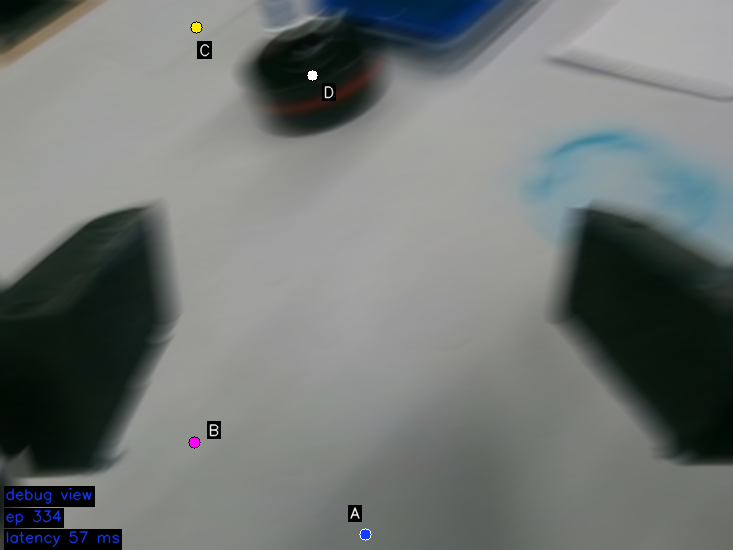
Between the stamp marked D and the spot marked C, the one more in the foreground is the stamp marked D.
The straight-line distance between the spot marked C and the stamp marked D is 153 millimeters.
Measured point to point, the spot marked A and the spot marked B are 53 millimeters apart.
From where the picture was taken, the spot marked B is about 140 millimeters away.
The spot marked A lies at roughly 117 millimeters from the camera.
